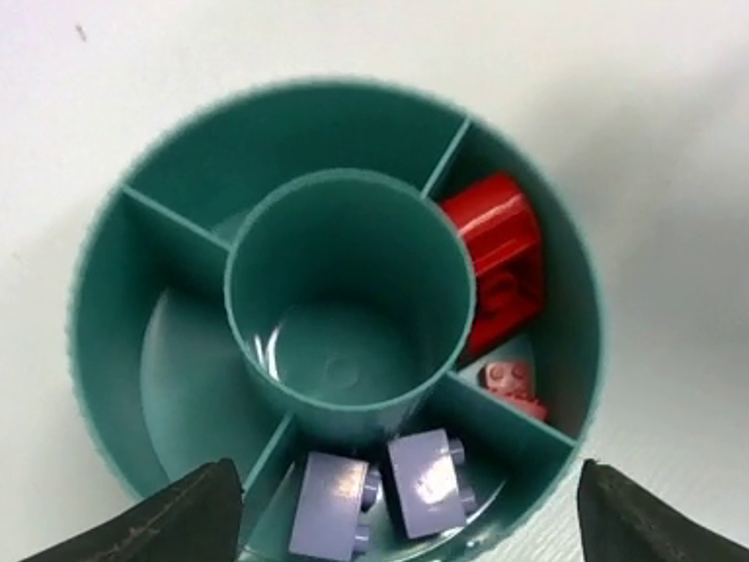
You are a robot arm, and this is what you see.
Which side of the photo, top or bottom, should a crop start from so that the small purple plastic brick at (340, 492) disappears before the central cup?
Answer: bottom
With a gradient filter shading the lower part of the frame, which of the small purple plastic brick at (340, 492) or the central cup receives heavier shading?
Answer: the small purple plastic brick
